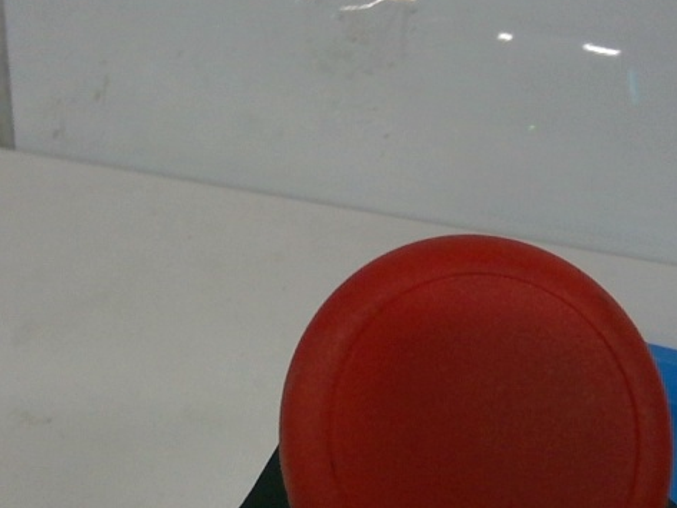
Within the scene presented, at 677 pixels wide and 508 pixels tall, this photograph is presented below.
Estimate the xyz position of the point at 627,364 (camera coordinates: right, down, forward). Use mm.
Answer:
(32, 12, 62)

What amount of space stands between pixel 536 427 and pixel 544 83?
1.508 feet

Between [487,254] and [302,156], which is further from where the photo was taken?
[302,156]

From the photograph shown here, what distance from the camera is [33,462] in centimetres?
33.7

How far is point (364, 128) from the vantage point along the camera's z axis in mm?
508

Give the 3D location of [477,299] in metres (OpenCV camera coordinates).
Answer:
(0.016, 0.005, 0.064)

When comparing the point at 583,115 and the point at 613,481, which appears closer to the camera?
the point at 613,481

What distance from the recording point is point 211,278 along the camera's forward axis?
1.488 ft

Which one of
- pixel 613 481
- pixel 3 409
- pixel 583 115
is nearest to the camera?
pixel 613 481

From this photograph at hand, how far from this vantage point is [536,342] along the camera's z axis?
2.46 inches

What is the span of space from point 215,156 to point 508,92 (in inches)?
10.59

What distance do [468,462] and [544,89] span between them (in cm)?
46.4

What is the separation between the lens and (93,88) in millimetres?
535

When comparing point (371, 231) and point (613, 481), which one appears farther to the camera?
point (371, 231)

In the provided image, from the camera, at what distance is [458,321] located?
6.3 centimetres

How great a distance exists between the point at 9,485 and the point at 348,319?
0.338 meters

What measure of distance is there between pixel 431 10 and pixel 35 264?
0.367 m

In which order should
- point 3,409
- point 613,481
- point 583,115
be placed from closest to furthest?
point 613,481, point 3,409, point 583,115

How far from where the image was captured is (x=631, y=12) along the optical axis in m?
0.432

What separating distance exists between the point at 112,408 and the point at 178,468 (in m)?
0.061

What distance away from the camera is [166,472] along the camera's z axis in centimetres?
33.7

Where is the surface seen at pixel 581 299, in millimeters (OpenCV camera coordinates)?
(27, 5, 63)

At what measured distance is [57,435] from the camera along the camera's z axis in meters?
0.350
